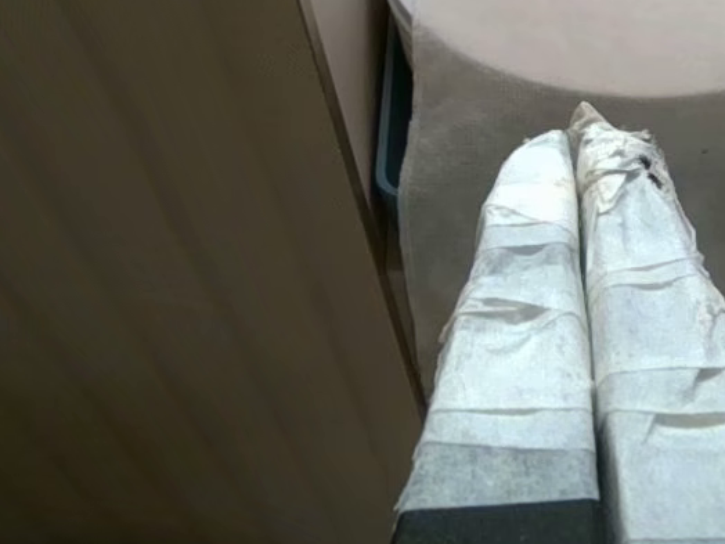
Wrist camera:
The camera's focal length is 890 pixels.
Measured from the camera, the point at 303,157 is 35 centimeters away.
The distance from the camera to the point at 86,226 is 39 centimeters.
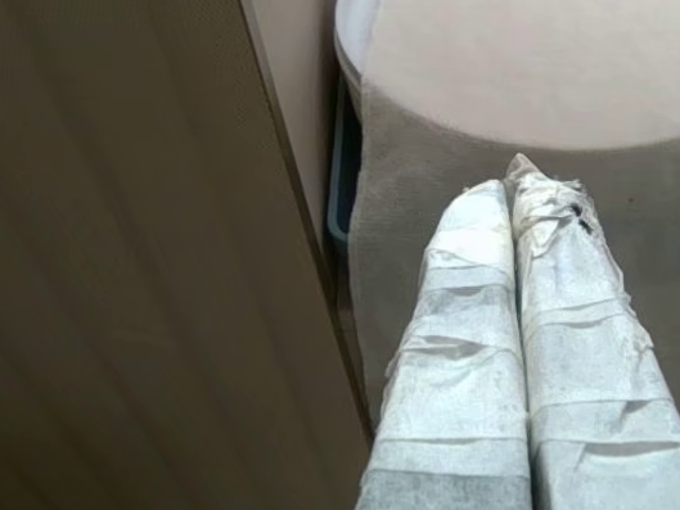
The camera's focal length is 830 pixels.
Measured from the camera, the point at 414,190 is 38 centimeters away.
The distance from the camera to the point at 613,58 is 40 centimeters.
